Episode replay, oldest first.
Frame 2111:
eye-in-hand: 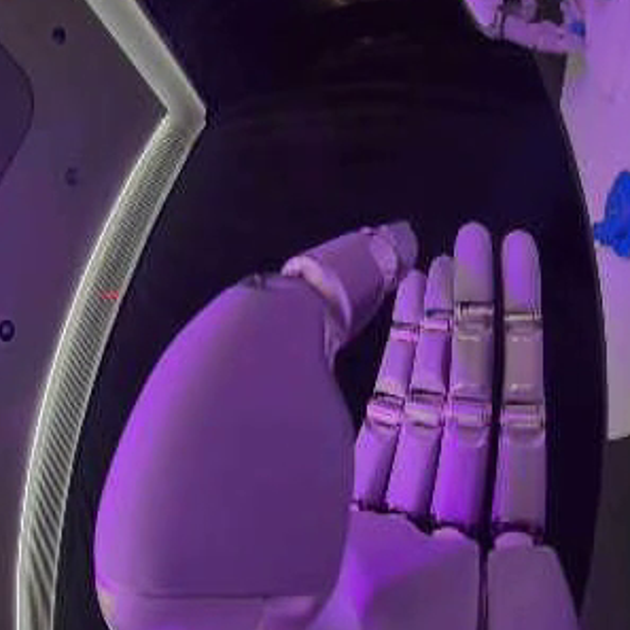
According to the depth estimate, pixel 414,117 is 83.4 centimeters from the camera.
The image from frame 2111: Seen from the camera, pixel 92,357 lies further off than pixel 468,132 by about 40.4 centimeters.
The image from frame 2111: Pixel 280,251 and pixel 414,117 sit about 56.7 centimeters from each other.
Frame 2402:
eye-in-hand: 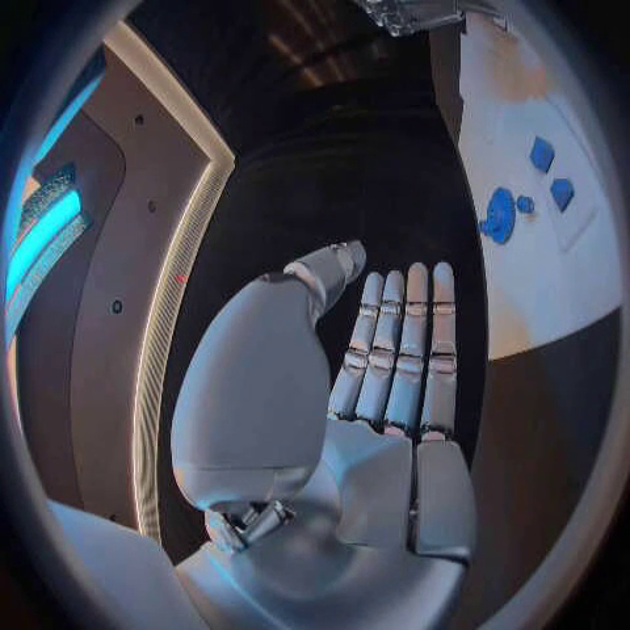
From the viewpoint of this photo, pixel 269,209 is 95.1 centimeters away.
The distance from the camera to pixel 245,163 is 126.8 centimeters.
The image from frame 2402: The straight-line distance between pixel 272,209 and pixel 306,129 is 63.9 centimeters.
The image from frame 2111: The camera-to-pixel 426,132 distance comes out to 78.9 centimeters.
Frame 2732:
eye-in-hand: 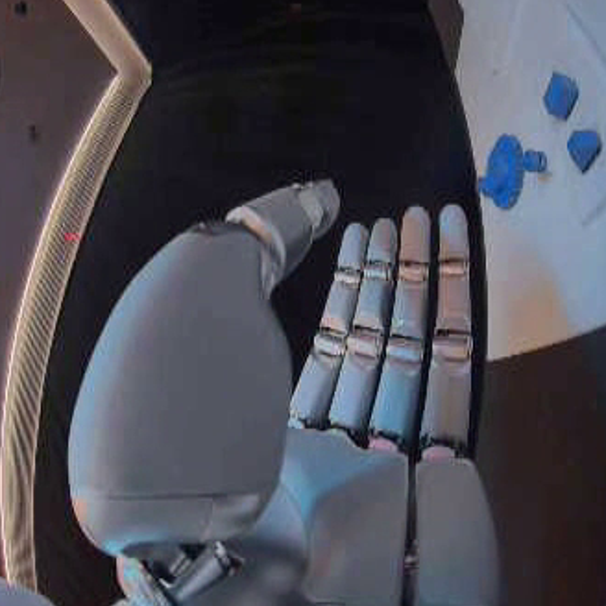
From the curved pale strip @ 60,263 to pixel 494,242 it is 164.6 centimeters.
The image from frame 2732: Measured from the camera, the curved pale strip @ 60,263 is 91.0 centimeters away.
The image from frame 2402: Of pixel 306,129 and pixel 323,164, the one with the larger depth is pixel 306,129.
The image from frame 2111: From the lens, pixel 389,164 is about 81.1 centimeters away.
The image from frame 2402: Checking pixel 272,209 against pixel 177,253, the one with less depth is pixel 272,209.
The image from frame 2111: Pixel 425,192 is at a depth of 72.1 centimeters.
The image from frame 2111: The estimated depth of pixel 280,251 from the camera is 87.4 centimeters.
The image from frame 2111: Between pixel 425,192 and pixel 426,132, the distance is 20.6 centimeters.
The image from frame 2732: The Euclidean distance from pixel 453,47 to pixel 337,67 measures 63.5 centimeters.
